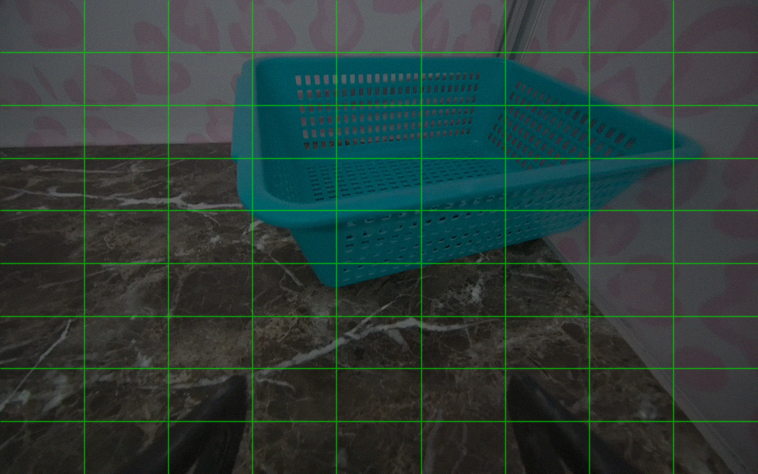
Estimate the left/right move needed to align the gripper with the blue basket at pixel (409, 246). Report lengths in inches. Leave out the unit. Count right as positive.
+1.0
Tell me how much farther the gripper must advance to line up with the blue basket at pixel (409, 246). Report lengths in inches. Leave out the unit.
4.4
